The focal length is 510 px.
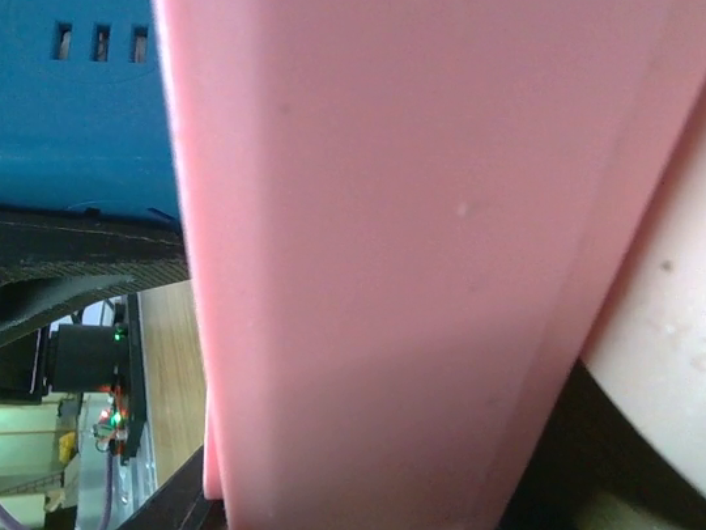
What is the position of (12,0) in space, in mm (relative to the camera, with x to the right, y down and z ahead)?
(-60, -47, 89)

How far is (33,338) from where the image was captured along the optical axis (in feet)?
1.353

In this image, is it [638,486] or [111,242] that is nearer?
[638,486]

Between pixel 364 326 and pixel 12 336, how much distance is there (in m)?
0.123

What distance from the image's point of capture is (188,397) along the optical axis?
0.284 m

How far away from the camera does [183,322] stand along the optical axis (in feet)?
1.027

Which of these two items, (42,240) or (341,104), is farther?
(42,240)

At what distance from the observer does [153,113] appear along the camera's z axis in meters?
0.089

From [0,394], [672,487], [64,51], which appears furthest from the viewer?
[0,394]

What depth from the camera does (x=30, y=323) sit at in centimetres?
12.6

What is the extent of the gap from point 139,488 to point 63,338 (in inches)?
5.84

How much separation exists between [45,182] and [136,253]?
0.020 m

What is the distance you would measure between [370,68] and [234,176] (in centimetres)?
1.2

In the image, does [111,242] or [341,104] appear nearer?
[341,104]

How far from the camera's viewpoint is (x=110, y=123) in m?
0.088

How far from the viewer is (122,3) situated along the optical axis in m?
0.091

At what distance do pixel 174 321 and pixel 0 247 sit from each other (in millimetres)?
254

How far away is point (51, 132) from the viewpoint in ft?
0.284

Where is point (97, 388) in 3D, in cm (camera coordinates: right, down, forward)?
(-23.0, 11.0, 45.0)

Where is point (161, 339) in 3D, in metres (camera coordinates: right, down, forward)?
(-0.141, 0.055, 0.371)

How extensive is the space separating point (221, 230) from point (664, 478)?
6.5 cm

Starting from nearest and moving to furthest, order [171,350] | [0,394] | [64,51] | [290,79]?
[290,79] → [64,51] → [171,350] → [0,394]

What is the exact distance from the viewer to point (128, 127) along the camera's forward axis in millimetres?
89
